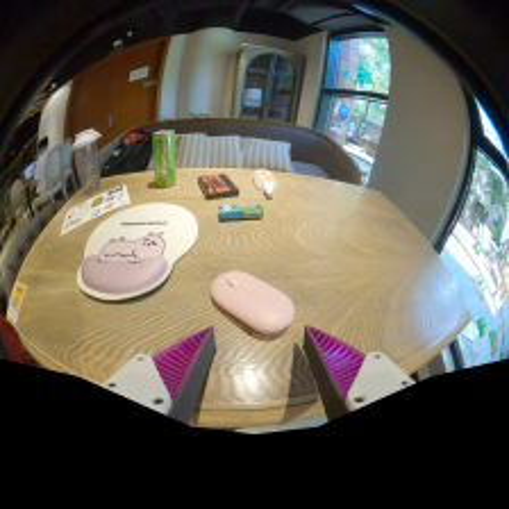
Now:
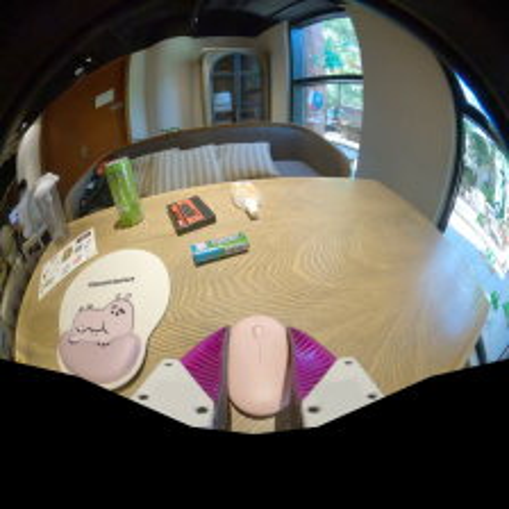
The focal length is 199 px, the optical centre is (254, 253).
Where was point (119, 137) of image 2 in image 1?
[147, 113]
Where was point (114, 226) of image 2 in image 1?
[148, 185]
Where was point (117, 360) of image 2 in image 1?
[144, 273]
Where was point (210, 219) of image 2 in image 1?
[234, 192]
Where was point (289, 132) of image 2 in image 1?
[311, 137]
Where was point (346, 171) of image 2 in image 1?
[356, 180]
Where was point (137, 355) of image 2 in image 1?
[163, 272]
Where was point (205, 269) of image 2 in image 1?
[227, 224]
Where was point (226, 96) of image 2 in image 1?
[257, 93]
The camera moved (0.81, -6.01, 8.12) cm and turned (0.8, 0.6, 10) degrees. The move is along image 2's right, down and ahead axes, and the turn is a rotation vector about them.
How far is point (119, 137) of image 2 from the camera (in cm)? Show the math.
Same point in image 1: (147, 113)
Lens distortion: too large to triangulate
Depth by eye ≈ 195.7 cm
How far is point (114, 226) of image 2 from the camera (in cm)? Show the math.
Same point in image 1: (148, 185)
Lens distortion: too large to triangulate
Depth by eye ≈ 38.3 cm
